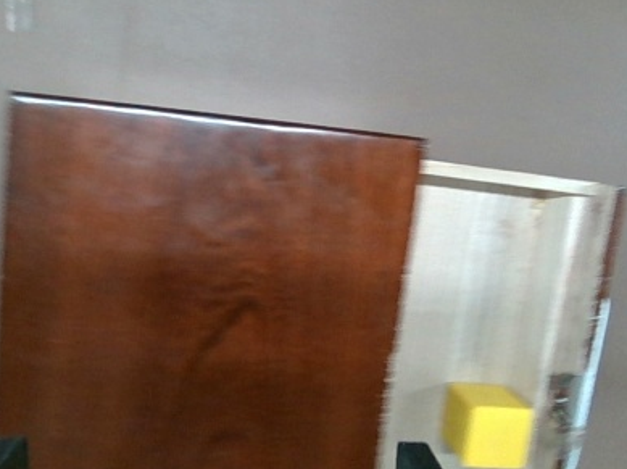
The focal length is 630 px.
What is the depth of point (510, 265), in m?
0.51
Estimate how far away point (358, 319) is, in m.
0.41
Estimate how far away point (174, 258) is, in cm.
39.1
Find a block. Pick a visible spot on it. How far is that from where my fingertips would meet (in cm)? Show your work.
Where the fingertips would meet: pixel (214, 455), depth ≈ 16.4 cm
Block: pixel (485, 421), depth ≈ 47.0 cm
Forward = object depth − fingertip depth = 47.0 − 16.4 = 30.6 cm
Right of the fingertips ≈ 18.6 cm
Down from the fingertips ≈ 9.0 cm
Total distance = √(forward² + right² + down²) = √(30.6² + 18.6² + 9.0²) = 36.9 cm
